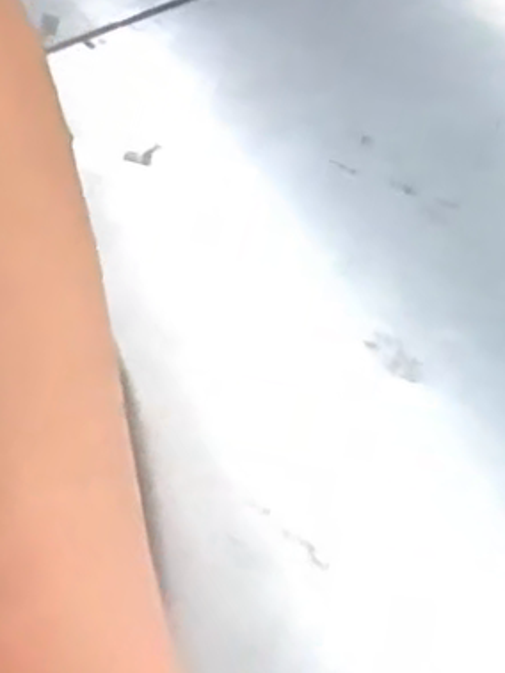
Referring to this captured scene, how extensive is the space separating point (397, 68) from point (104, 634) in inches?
13.94

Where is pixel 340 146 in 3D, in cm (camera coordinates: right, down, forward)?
(4.3, -9.4, 56.2)

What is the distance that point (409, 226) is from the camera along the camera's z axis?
0.59m

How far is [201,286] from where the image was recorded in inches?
25.72

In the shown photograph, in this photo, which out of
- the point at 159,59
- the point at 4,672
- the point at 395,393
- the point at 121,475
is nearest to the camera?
the point at 4,672

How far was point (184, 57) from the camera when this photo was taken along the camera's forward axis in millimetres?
541

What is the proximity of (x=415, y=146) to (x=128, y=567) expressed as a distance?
1.195 ft

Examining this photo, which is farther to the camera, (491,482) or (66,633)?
(491,482)

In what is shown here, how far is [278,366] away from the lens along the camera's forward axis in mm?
676

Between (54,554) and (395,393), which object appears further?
(395,393)

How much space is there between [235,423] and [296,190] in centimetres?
16.7

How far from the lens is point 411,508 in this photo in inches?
27.24

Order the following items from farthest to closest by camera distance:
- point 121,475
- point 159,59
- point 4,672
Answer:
point 159,59 → point 121,475 → point 4,672

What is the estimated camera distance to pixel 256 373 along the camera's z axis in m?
0.68

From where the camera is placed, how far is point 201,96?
1.834 feet

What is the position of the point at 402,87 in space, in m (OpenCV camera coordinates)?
(0.069, -0.115, 0.523)

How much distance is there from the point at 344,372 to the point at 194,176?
0.15 m

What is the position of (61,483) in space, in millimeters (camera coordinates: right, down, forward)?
(-37, 29, 234)

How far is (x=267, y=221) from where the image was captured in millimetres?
616

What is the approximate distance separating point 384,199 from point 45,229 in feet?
1.16

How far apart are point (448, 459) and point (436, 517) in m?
0.04

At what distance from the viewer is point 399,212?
58.9 centimetres

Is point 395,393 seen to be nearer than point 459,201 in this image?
No
